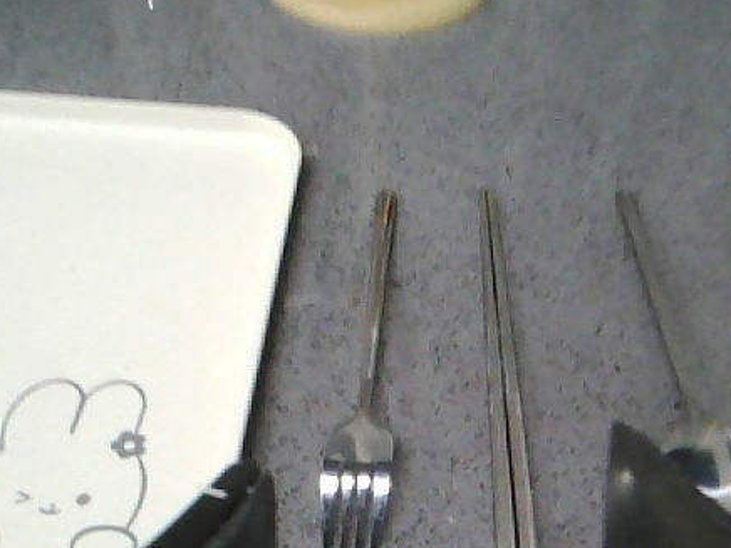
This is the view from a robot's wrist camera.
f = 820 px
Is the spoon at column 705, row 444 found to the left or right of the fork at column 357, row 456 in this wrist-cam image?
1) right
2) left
1) right
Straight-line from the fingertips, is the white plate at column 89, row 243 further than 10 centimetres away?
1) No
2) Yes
2) Yes
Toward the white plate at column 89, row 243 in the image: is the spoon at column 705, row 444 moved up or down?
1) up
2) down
1) up
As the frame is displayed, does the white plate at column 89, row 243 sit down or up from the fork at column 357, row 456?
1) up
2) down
1) up
